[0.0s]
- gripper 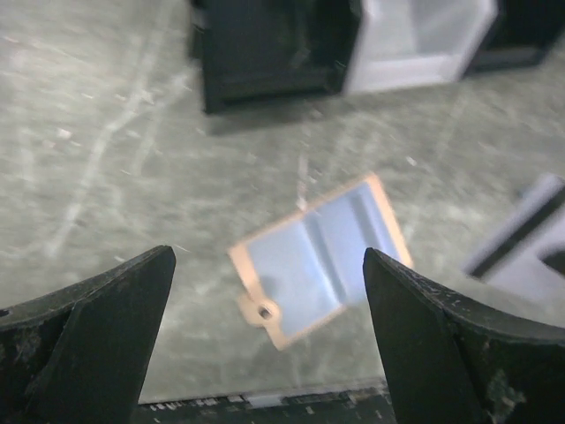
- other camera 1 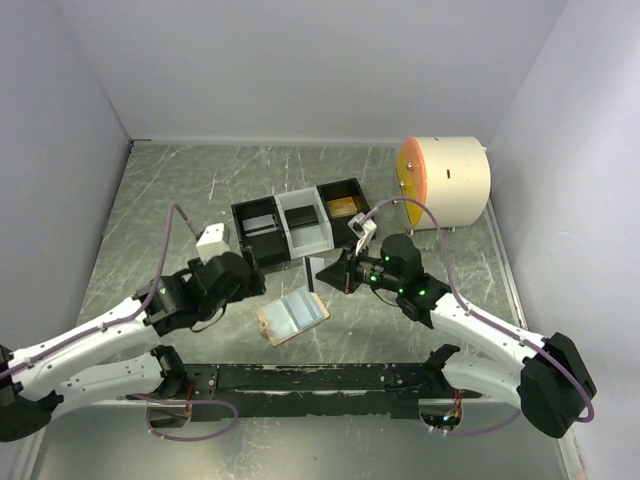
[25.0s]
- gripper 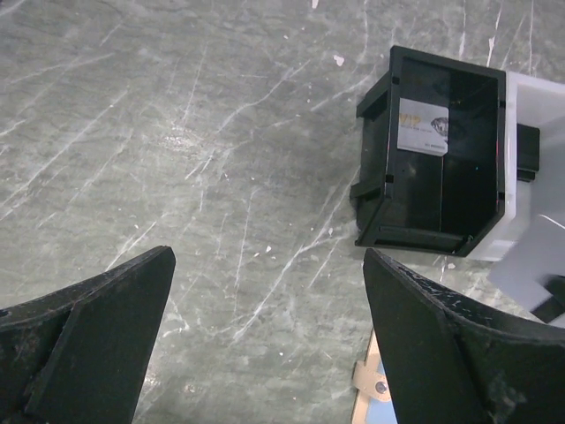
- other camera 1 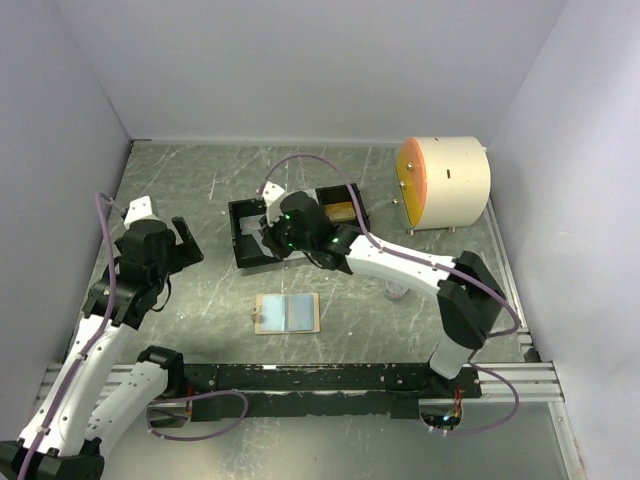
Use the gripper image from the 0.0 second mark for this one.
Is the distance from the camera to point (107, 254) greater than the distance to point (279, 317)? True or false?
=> False.
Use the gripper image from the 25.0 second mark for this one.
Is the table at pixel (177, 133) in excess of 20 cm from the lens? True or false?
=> True.
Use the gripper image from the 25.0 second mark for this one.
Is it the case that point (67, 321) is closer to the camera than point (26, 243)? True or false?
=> True.
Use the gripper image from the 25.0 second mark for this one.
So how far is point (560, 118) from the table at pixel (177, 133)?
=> 41.0 cm.
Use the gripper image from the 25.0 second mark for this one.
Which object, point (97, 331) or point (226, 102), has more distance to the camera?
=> Point (226, 102).
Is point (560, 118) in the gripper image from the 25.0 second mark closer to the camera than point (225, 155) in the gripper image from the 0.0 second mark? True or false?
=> False.
